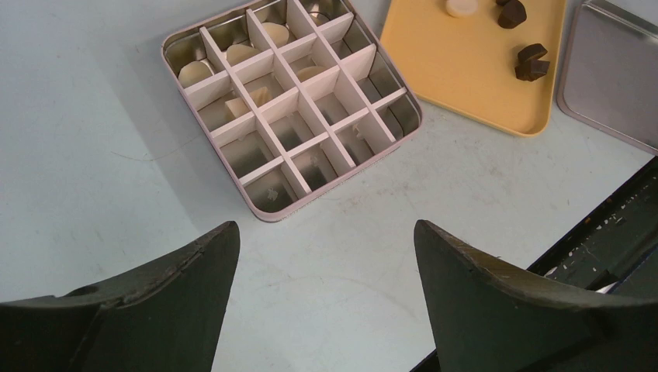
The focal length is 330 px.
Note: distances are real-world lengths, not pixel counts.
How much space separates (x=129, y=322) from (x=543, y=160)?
0.445 metres

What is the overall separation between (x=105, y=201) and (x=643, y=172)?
62.0cm

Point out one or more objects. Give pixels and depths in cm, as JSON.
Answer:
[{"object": "lid", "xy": [613, 70], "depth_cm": 44.1}, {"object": "box dividers", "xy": [297, 96], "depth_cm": 30.9}, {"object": "tray", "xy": [458, 70], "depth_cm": 39.7}]

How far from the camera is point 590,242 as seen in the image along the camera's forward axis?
0.383m

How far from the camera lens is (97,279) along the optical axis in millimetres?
287

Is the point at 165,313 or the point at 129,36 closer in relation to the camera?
the point at 165,313

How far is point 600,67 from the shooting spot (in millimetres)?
438

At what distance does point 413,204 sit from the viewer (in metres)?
0.354

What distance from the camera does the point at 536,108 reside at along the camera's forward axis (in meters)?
0.405

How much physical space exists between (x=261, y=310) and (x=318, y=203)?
4.49 inches

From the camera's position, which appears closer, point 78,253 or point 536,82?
point 78,253

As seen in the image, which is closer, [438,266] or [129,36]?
[438,266]

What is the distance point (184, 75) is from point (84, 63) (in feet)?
0.340

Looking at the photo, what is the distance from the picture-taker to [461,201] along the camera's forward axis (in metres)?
0.365

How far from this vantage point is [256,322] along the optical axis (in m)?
0.303

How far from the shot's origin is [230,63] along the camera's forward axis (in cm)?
31.7

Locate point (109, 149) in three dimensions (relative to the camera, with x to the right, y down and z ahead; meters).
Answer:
(-0.208, -0.035, 0.310)

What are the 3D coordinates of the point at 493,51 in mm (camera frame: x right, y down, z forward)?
(202, -169, 412)
